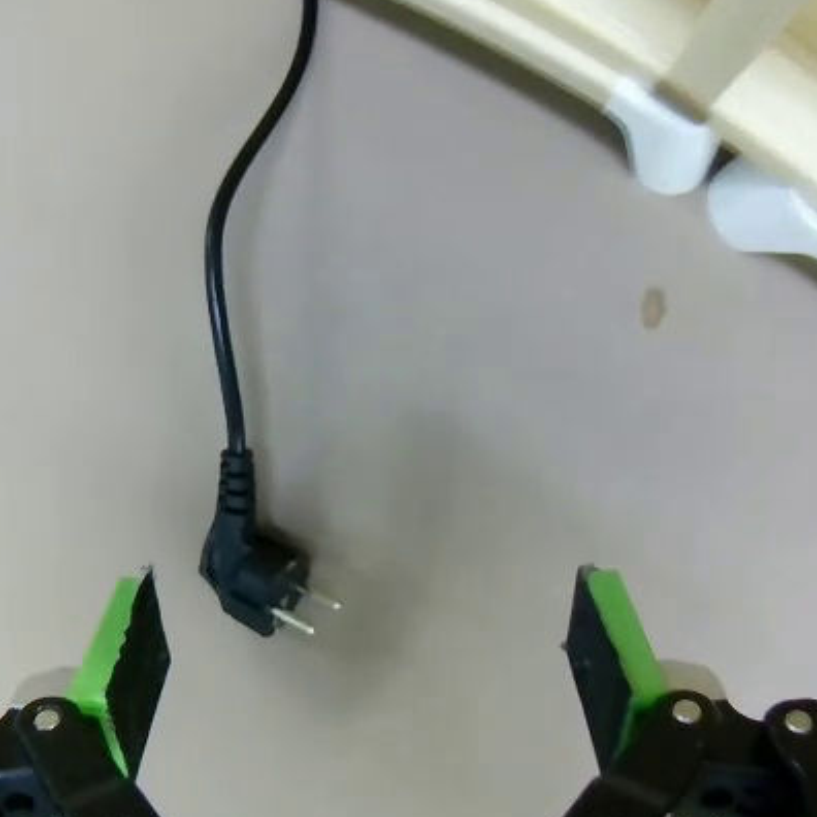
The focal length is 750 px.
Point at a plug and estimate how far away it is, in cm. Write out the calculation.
Position in the image: (256, 574)
Edges: (206, 578), (278, 537)
Size in the image = √((278 - 206)² + (578 - 537)²) = 83 px
Physical size ≈ 3.1 cm
Depth = focal length × physical size / size in the image = 750 × 3.1 / 83 = 28.0 cm
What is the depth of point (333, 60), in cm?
29.2
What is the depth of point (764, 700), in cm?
26.5
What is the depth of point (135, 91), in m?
0.30
